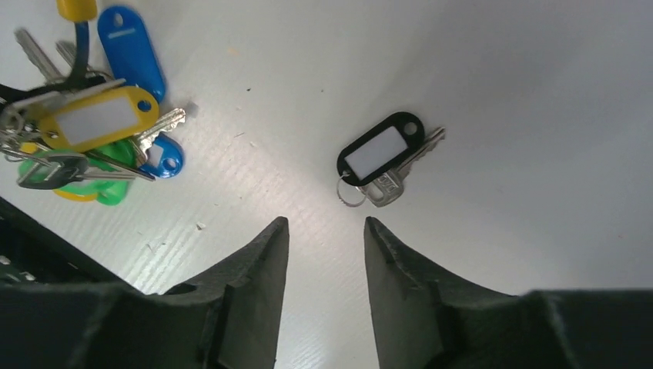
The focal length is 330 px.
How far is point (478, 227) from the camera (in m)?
0.181
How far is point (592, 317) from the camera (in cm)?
3.2
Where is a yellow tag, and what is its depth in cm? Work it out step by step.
Pixel: (102, 118)
Edges: (91, 96), (107, 143)
Span in pixels = √((107 − 91)² + (143 − 96)²) = 50 px
Actual span ≈ 2.2 cm
Distance = focal length × actual span / span in pixels = 330 × 2.2 / 50 = 14.5 cm
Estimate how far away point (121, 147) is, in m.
0.167
